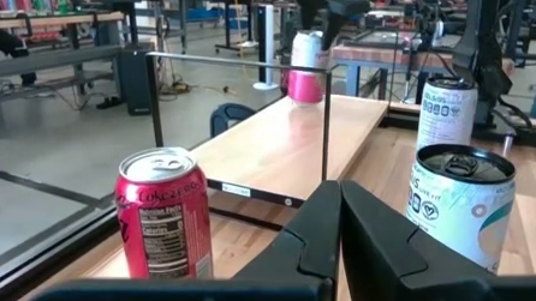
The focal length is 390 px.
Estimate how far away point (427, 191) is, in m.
0.218
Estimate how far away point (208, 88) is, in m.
4.040
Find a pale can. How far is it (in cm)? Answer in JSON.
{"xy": [462, 180], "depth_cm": 20.6}
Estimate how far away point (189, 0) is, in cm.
458.0
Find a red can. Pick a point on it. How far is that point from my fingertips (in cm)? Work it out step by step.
Where the fingertips would meet: at (341, 199), depth ≈ 11.0 cm
Red can: at (162, 208), depth ≈ 26.4 cm
Forward = object depth - fingertip depth = 26.4 - 11.0 = 15.4 cm
Right of the fingertips ≈ -10.7 cm
Down from the fingertips ≈ 3.3 cm
Straight-line distance = sqrt(forward^2 + right^2 + down^2) = sqrt(15.4^2 + (-10.7)^2 + 3.3^2) = 19.0 cm
